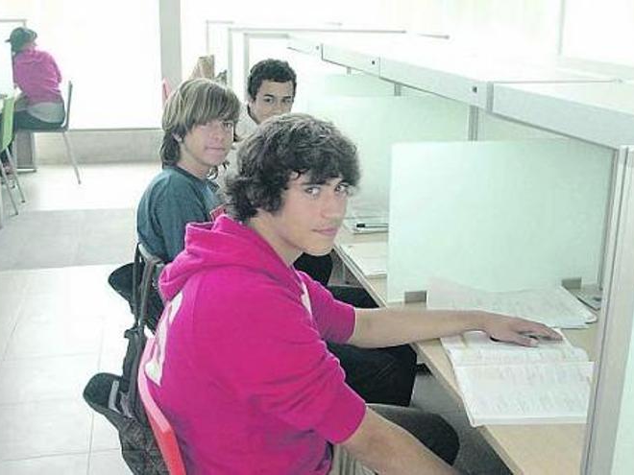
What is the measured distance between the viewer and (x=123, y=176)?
20.5 ft

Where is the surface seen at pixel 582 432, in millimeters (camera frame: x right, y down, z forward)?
(432, 317, 1336)

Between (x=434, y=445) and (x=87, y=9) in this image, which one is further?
(x=87, y=9)

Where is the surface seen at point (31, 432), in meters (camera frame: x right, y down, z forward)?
(-0.89, 0.61, 2.63)

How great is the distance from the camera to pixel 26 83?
5.70 metres

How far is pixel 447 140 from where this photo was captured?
2.75m

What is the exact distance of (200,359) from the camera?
1.26 metres

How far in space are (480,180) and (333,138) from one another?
659mm

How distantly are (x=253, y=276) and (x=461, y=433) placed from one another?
1533 mm

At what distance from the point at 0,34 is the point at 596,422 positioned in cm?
572

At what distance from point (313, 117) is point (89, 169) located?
5.31m

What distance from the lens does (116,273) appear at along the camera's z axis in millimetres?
2171

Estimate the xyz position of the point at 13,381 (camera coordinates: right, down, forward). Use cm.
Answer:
(-107, 51, 297)

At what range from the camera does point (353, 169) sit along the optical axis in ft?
4.62

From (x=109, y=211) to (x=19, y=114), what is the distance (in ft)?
3.38

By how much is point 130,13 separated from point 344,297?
4823mm

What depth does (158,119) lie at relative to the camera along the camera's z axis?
6.78m

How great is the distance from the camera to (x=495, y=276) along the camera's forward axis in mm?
1999

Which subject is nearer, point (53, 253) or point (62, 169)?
point (53, 253)

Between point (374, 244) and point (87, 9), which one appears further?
point (87, 9)

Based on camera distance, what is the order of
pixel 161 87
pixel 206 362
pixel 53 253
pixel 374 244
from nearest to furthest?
pixel 206 362 → pixel 374 244 → pixel 53 253 → pixel 161 87

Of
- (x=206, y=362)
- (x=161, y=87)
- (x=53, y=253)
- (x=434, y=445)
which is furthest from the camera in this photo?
(x=161, y=87)

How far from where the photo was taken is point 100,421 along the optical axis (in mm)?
2723
